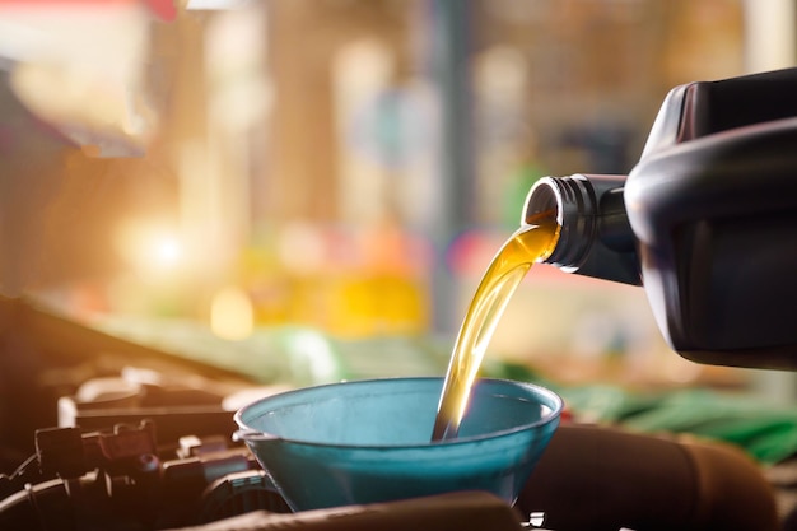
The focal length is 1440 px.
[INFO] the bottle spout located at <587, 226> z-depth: 0.63 m
